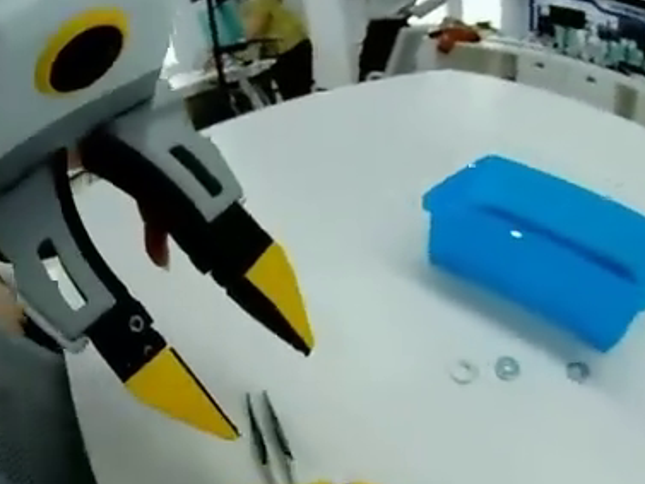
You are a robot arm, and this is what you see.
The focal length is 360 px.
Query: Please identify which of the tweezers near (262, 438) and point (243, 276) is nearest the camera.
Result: That would be point (243, 276).
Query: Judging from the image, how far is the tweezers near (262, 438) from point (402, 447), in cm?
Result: They're about 7.2 cm apart.
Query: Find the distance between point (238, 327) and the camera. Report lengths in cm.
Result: 23.2 cm, roughly.
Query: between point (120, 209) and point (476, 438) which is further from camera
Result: Point (120, 209) is further.
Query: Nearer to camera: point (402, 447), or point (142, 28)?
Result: Point (142, 28) is closest.
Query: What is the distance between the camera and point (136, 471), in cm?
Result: It's about 15.1 cm away.
